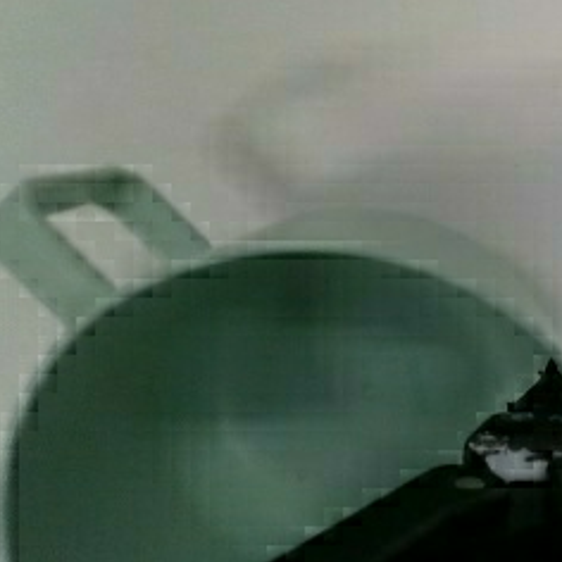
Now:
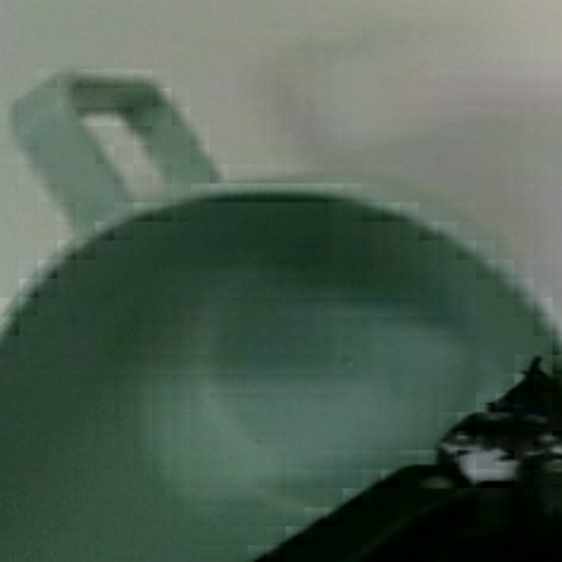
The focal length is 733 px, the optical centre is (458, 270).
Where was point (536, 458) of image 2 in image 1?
on the gripper
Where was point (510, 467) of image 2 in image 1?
on the gripper
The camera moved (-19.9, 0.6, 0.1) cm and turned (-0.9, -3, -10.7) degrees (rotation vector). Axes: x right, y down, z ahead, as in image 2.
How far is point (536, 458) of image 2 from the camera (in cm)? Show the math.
Match in image 1: it moves with the camera, so can't triangulate
Depth ≈ 11.6 cm
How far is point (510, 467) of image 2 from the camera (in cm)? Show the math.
Match in image 1: it moves with the camera, so can't triangulate
Depth ≈ 11.3 cm
